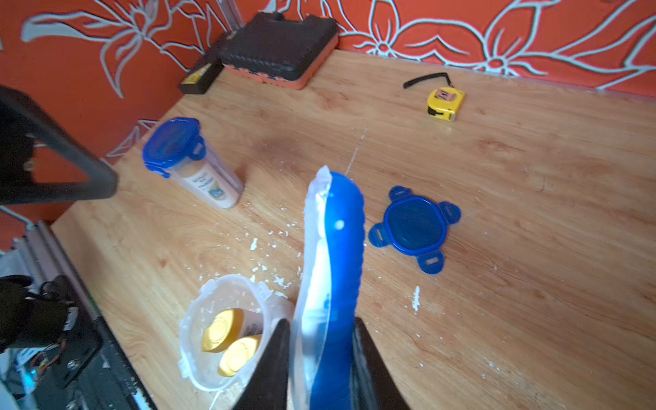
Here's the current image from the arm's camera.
Camera distance of the toothbrush at pixel (337, 230)?
=> Approx. 7.1 cm
What depth does the camera see the loose lid at pixel (414, 229) at?
=> Approx. 32.8 cm
am i right that the worktop at pixel (532, 248) is further from camera than the open tub at pixel (191, 330)
Write 1 for yes and 0 for no.
=> 1
If I'm looking through this camera, how far away is point (329, 146)?
=> Approx. 44.5 cm
Need depth of the shut tub at pixel (191, 166) from the camera.
=> Approx. 33.1 cm
Of the two, the tape measure at pixel (446, 104) and point (164, 395), which is closest to the camera?
=> Point (164, 395)
